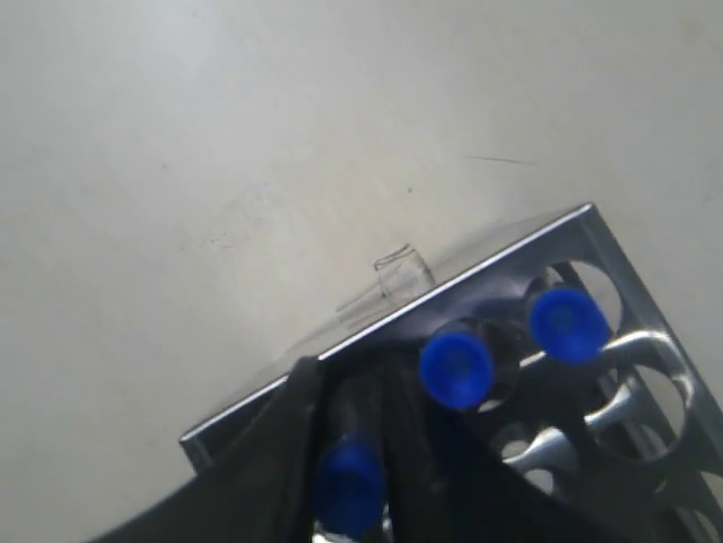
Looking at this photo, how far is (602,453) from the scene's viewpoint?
12.1cm

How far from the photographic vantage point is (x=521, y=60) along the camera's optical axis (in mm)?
212

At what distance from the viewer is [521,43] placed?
21.2cm

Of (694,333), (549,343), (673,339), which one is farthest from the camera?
(694,333)

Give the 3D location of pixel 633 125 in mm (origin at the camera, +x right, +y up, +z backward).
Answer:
(101, 45, -208)

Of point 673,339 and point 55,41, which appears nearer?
point 673,339

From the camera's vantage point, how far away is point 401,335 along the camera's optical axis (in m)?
0.12

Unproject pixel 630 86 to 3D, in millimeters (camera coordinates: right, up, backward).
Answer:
(101, 60, -209)

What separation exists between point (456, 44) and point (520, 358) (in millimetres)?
136

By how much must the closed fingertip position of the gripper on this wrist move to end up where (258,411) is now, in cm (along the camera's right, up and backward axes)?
(-2.3, -0.5, -0.6)

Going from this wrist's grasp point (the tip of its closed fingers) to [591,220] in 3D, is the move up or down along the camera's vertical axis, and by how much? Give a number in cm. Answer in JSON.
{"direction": "up", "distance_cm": 3.8}

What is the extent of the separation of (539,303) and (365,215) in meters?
0.12

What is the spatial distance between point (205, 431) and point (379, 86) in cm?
14.3

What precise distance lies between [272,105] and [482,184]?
0.09 metres

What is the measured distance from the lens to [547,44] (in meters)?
0.21

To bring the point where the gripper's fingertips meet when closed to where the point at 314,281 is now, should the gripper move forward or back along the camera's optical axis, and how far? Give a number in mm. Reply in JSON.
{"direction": "forward", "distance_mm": 93}

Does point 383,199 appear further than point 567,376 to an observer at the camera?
Yes

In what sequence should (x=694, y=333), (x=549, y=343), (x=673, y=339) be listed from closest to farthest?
(x=549, y=343)
(x=673, y=339)
(x=694, y=333)

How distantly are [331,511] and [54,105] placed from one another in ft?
0.68

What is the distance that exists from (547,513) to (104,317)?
0.638ft

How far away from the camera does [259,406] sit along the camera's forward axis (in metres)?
0.13

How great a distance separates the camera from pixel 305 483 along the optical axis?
0.08 m

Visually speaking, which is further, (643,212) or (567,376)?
(643,212)

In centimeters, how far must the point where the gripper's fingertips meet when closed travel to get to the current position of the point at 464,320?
2.9

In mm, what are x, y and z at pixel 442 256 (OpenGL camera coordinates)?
(31, -3, -210)

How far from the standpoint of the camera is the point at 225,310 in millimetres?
215

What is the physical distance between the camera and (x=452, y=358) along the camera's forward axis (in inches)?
3.68
